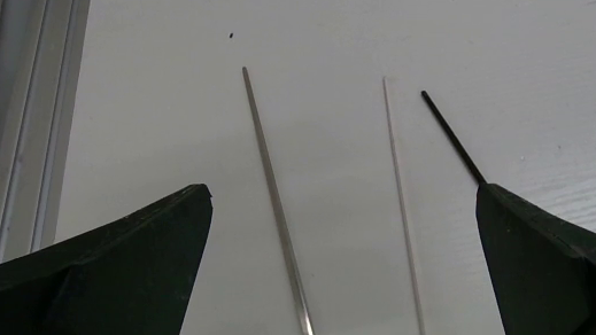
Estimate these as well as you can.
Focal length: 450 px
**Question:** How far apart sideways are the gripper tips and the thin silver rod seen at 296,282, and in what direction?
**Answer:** Around 1.1 in to the left.

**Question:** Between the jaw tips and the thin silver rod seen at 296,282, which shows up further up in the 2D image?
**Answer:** In the 2D image, the jaw tips appear further up.

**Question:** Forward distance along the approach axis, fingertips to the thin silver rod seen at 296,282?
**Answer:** About 0.8 in along the axis.

